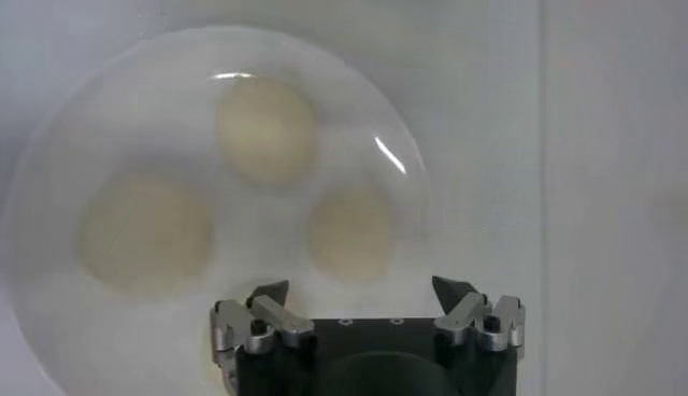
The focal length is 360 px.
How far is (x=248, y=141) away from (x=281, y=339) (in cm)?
18.0

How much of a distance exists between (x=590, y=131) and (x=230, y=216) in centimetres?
45.0

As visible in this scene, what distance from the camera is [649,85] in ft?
1.641

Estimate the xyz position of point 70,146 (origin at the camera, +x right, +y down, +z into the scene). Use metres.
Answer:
(-0.180, -0.037, 0.229)

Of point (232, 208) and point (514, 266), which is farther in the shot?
point (514, 266)

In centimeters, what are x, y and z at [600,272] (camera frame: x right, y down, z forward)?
(32.3, 8.7, 44.7)

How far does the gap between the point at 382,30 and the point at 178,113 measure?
0.676 ft

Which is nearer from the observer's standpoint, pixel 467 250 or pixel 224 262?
pixel 224 262

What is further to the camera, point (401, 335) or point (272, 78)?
point (272, 78)

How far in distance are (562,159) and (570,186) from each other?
3.4cm

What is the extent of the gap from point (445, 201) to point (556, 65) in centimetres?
23.8

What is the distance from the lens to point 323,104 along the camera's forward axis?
0.303 metres

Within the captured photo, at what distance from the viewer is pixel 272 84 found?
0.285 m

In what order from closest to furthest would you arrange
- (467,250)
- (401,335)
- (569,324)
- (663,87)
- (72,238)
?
1. (401,335)
2. (72,238)
3. (467,250)
4. (569,324)
5. (663,87)

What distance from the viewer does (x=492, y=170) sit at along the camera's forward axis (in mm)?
393

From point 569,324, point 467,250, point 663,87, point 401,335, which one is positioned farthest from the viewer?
point 663,87

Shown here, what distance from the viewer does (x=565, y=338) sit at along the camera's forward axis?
41.6 cm

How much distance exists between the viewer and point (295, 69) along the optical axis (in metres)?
0.289

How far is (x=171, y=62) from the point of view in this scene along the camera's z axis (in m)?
0.251

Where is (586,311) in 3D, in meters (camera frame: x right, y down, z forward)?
(0.296, 0.132, 0.433)

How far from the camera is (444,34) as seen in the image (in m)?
0.372

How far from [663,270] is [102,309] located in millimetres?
670

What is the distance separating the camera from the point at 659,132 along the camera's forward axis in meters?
0.506
